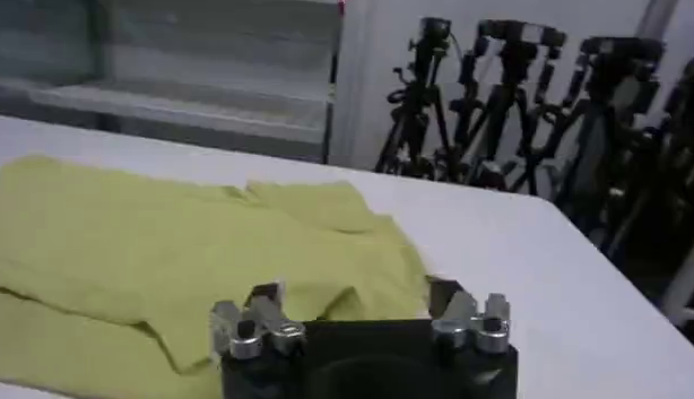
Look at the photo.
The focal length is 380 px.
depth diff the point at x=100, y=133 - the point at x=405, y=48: -78.6 cm.
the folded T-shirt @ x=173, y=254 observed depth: 35.3 cm.
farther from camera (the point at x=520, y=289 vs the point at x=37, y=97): The point at x=37, y=97.
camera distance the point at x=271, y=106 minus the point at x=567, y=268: 84.5 cm.
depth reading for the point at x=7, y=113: 107.8 cm.
